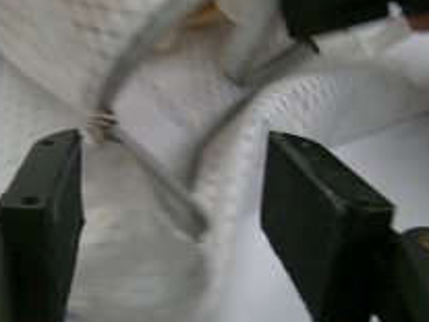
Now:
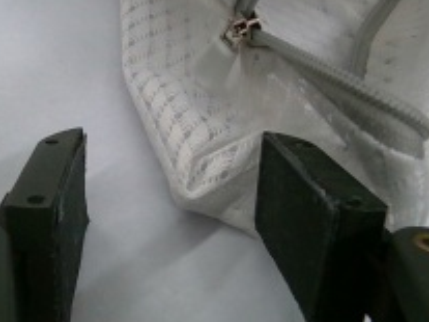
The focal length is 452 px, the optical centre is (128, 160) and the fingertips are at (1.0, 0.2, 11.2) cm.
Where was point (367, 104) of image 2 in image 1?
[177, 199]
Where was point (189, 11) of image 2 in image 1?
[56, 117]
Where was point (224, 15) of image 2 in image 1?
[89, 114]
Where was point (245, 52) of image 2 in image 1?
[105, 144]
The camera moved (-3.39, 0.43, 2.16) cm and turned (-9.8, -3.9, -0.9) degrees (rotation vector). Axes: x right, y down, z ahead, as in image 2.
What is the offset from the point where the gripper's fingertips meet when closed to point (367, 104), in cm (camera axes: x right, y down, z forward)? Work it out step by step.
Match in image 1: (177, 199)
Lens distortion: small
Without the rotation = (177, 199) rotated by (9.8, 3.9, 0.9) degrees = (208, 122)
Parallax in x = 208 - 367 = -159 px
Pixels from centre = 208 - 128 = 80 px
Depth = (focal length * move right - pixels from centre * move ahead) / parallax = (452 * (-3.39) - 80 * 2.16) / (-159) = (-1532.28 - 172.8) / (-159) = -1705.08 / (-159) = 10.7 cm
Right of the camera = (x - centre x) * depth / focal length = (367 - 128) * 10.7 / 452 = 5.7 cm
Down from the camera = (y - centre y) * depth / focal length = (104 - 160) * 10.7 / 452 = -1.3 cm
From the fingertips = (right, down, depth) - fingertips = (5.7, -1.3, 10.7) - (1.0, 0.2, 11.2) = (4.7, -1.5, -0.5) cm
If I closed now, would that point be between the fingertips? maybe
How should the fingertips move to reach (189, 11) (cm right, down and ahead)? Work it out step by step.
Match in image 1: (56, 117)
Lens distortion: small
Without the rotation = (56, 117) rotated by (9.8, 3.9, 0.9) degrees = (87, 37)
Parallax in x = 87 - 189 = -102 px
Pixels from centre = 87 - 128 = -41 px
Depth = (focal length * move right - pixels from centre * move ahead) / parallax = (452 * (-3.39) - (-41) * 2.16) / (-102) = (-1532.28 - (-88.56)) / (-102) = -1443.72 / (-102) = 14.2 cm
Right of the camera = (x - centre x) * depth / focal length = (189 - 128) * 14.2 / 452 = 1.9 cm
Down from the camera = (y - centre y) * depth / focal length = (11 - 160) * 14.2 / 452 = -4.7 cm
From the fingertips = (right, down, depth) - fingertips = (1.9, -4.7, 14.2) - (1.0, 0.2, 11.2) = (0.9, -4.9, 3.0) cm
If I closed now, would that point be between the fingertips? no
